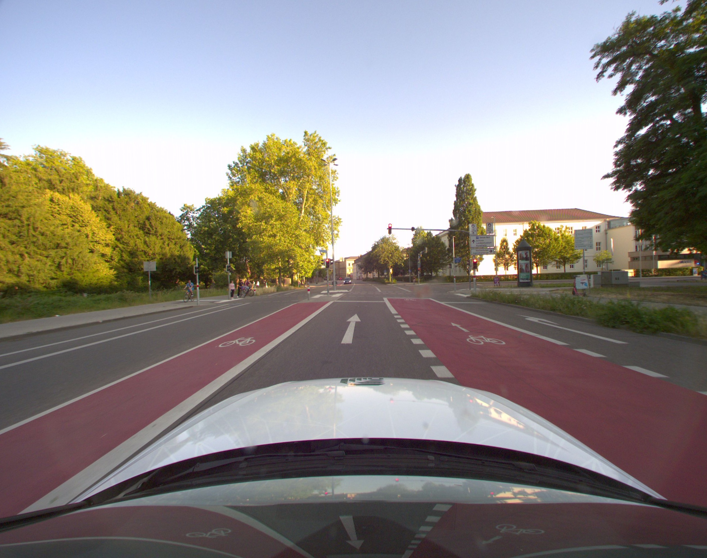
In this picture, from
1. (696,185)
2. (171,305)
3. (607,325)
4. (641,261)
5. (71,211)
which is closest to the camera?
(607,325)

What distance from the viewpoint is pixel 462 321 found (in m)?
9.03

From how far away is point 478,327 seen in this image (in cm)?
790

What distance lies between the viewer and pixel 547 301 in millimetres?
11972

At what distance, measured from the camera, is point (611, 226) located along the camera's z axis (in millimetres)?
62834

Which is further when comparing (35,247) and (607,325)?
(35,247)

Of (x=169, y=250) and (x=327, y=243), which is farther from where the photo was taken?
(x=327, y=243)

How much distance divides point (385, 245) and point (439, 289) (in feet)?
76.8

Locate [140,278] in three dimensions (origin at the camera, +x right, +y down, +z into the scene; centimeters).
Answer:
(-2951, 7, 3580)

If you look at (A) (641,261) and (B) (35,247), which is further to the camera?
(A) (641,261)

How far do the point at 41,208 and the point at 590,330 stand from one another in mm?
47711

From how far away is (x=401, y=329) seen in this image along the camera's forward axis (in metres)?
7.76

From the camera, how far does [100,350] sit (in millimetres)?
6623

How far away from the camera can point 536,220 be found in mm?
53318

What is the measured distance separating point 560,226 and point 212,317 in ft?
252

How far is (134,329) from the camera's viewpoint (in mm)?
9909

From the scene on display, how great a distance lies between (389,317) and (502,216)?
68.2 meters

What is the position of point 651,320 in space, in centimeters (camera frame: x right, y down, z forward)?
(791, 114, 714)

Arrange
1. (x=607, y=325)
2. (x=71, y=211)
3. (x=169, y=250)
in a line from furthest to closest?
1. (x=169, y=250)
2. (x=71, y=211)
3. (x=607, y=325)

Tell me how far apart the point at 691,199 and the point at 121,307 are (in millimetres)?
31980

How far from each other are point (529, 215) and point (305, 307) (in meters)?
70.8

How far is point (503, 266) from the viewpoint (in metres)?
63.6

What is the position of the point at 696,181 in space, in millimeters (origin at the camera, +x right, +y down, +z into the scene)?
(14282, -3986, 11176)
